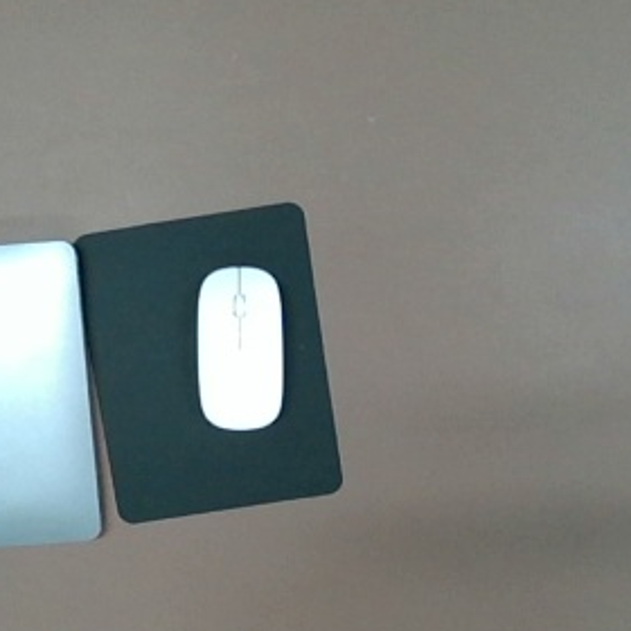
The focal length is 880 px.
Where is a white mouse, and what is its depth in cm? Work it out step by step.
Position in the image: (242, 309)
Endpoints: (240, 267), (240, 429)
Apparent size = 429 − 267 = 162 px
Actual size ≈ 11.3 cm
Distance from the camera = focal length × actual size / apparent size = 880 × 11.3 / 162 = 61.4 cm
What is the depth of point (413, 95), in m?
0.60
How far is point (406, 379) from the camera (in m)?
0.62
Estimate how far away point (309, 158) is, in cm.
60.7
